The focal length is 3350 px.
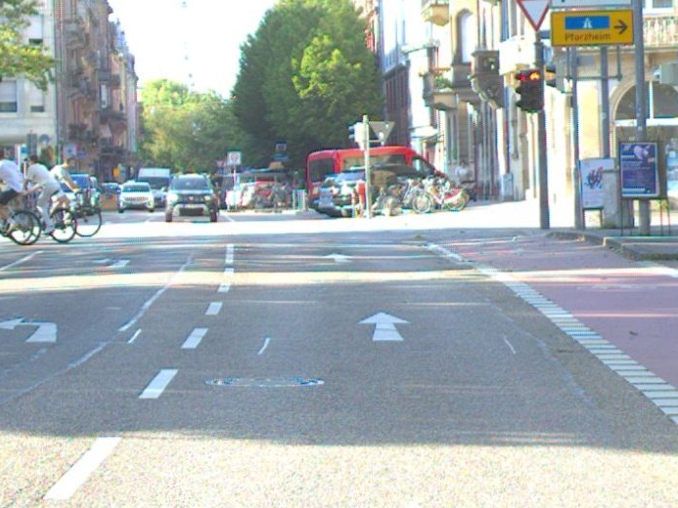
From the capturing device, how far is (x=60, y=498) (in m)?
14.6

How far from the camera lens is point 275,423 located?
18.6 meters

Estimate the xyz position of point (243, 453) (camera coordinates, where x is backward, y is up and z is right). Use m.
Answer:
(-16.84, -0.99, -0.48)

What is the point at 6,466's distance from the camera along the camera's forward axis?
1611 centimetres

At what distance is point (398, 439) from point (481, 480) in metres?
2.05

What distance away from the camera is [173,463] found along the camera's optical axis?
1616cm

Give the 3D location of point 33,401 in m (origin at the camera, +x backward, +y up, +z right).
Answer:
(-20.11, -0.87, -1.82)

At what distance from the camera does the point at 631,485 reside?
599 inches

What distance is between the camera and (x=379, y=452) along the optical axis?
16.8 m

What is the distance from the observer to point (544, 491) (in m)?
15.0

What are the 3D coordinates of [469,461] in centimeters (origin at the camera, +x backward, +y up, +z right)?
(-1623, -100, 63)

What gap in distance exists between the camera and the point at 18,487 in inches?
595

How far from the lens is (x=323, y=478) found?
15.5 meters
